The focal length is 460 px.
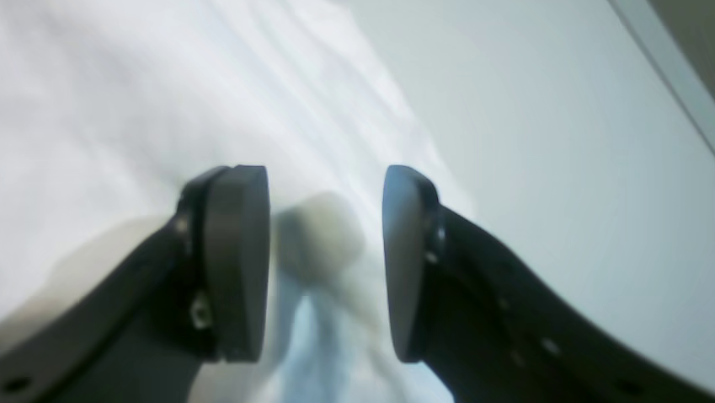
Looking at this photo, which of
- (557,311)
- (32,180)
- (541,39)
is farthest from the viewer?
(541,39)

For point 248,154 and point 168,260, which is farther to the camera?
point 248,154

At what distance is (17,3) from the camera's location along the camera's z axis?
0.636 ft

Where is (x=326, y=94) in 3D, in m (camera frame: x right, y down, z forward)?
(-0.017, -0.058, 0.257)

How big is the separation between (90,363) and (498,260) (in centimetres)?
6.4

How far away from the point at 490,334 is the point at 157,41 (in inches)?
7.89

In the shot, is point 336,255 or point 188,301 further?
point 336,255

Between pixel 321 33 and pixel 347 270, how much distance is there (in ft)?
0.46

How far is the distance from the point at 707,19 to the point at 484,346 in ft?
1.69

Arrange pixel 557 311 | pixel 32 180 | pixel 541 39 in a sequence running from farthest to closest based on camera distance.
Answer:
pixel 541 39, pixel 32 180, pixel 557 311

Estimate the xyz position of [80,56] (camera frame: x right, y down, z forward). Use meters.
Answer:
(-0.119, -0.062, 0.199)

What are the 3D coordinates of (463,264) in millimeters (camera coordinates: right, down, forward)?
(18, 11, 80)

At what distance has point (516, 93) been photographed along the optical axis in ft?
1.11

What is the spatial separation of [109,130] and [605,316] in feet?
1.05

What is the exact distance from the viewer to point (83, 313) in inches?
2.70

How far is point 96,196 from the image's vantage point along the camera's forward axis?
0.19 metres

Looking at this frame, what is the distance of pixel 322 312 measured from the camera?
0.697ft

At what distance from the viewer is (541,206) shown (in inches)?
12.50

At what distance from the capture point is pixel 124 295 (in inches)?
2.86

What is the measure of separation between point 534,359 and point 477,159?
25.0cm

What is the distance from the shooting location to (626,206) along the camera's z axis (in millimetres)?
362

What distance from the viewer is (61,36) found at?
0.647 feet

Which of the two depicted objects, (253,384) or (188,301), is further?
(253,384)
